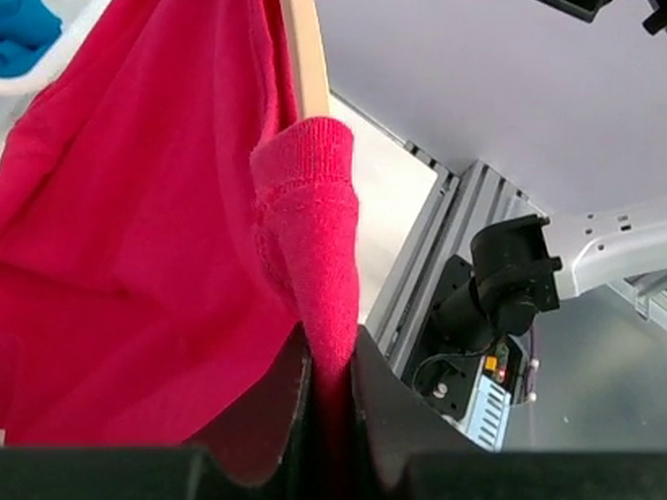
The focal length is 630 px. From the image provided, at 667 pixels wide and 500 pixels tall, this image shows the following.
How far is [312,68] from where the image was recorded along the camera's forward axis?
0.540ft

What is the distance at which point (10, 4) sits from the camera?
532mm

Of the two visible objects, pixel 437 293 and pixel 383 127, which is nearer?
pixel 437 293

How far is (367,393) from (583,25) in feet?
2.46

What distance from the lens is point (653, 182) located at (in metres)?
0.82

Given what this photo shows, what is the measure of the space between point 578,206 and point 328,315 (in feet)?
2.73

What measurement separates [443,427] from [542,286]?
1.574 feet

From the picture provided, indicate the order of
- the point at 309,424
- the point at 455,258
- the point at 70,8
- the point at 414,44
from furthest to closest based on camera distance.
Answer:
the point at 414,44 > the point at 455,258 > the point at 70,8 > the point at 309,424

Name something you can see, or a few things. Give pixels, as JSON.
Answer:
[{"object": "t-shirt", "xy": [112, 252]}]

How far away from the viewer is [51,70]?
0.47 m

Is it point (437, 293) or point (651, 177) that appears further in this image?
point (651, 177)

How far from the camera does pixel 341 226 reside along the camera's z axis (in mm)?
135

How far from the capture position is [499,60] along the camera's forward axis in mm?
792

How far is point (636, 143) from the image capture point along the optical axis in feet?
2.61

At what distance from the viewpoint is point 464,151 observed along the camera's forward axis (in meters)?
0.88

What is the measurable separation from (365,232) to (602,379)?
13.02 inches

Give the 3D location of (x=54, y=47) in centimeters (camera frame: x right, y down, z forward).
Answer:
(-21.0, -15.2, 47.8)

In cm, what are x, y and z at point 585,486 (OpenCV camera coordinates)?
(1.3, 1.3, 3.3)
